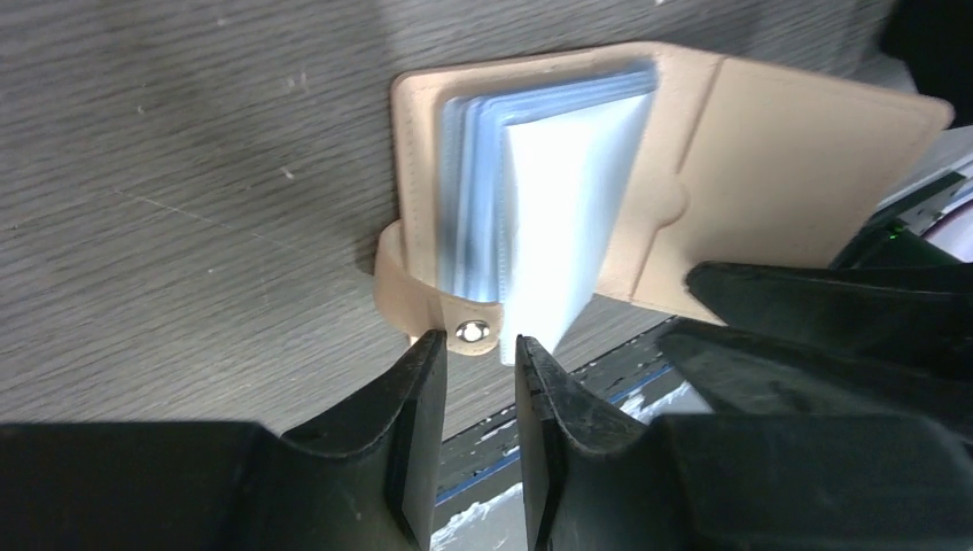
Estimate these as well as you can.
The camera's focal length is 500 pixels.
Q: Does the end effector need a leftward or rightward shift to align with the snapped-shut card holder at column 606, row 165?
A: right
Q: Estimate how much forward motion is left before the fingertips draw level with the snapped-shut card holder at column 606, row 165. Answer in cm. Just the number.
A: 5
